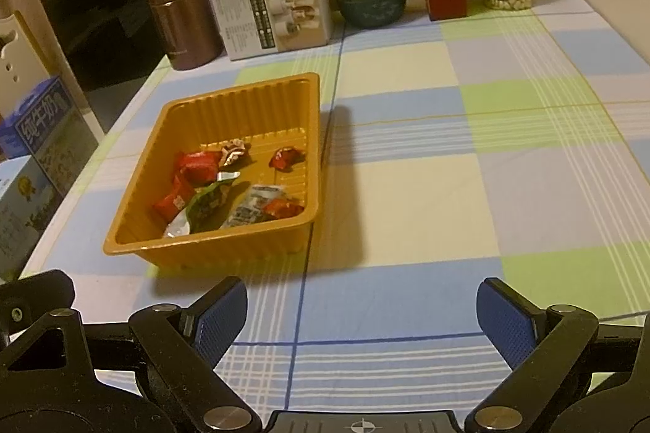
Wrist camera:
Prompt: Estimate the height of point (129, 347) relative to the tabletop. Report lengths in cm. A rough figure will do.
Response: 25

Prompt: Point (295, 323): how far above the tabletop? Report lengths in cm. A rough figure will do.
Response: 0

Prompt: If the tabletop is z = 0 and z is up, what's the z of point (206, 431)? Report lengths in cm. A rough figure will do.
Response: 26

